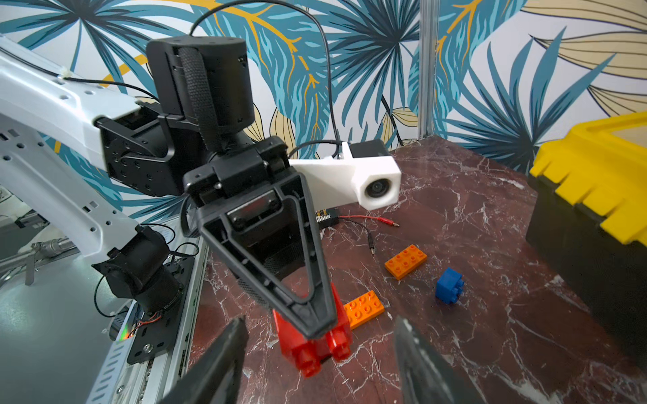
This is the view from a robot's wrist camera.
Query: The red brick near x=313, y=349: nearer than 5 cm to the end effector's fingertips?
Result: yes
